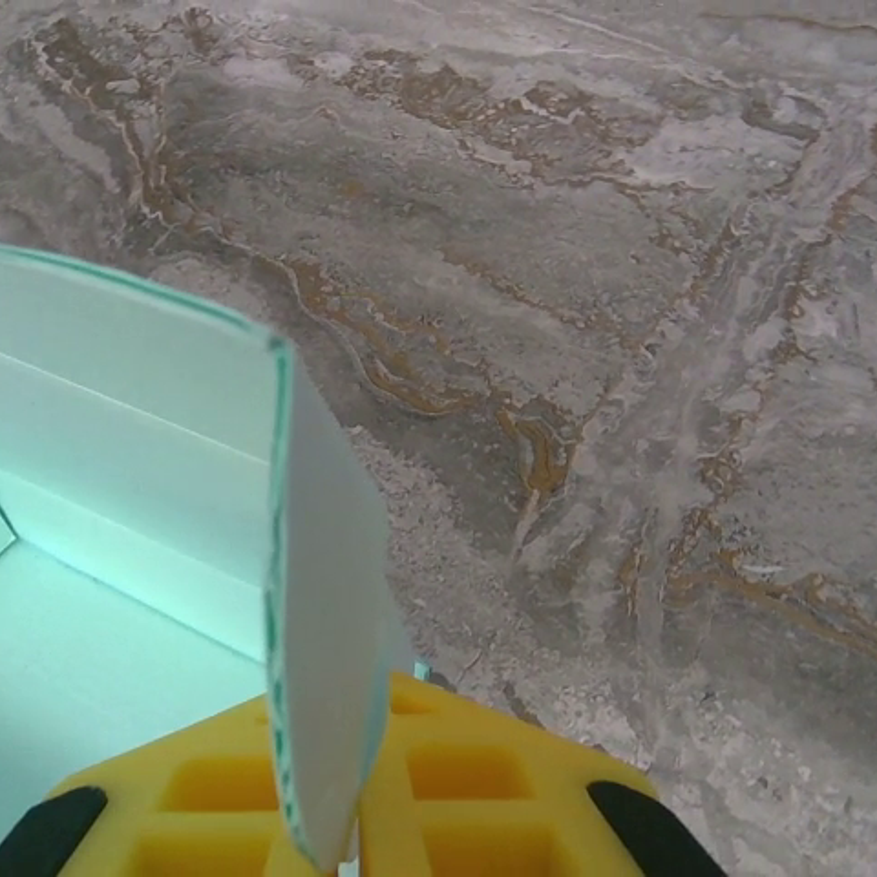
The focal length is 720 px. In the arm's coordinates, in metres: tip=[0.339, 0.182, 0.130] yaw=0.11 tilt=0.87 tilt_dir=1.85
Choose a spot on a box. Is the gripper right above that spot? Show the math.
Box: at (88, 620)
Where the gripper would land: (427, 731)
Error right in the picture ≈ -0.094 m
Error up in the picture ≈ 0.031 m
Picture right, in the arm's axes = (cos(yaw), sin(yaw)) = (cos(0.11), sin(0.11)) = (0.994, 0.110)
Picture up, in the arm's axes = (-sin(yaw), cos(yaw)) = (-0.110, 0.994)
Move = error right × picture right + error up × picture up = -0.094 × (0.994, 0.110) + 0.031 × (-0.110, 0.994) = (-0.097, 0.020) m
New position = tip + move = (0.339, 0.182) + (-0.097, 0.020) = (0.242, 0.202) m
Distance to move = √((-0.097)² + 0.020²) = 0.099 m
Lined up (within 0.02 m)? 0.099 ≥ 0.02, so no
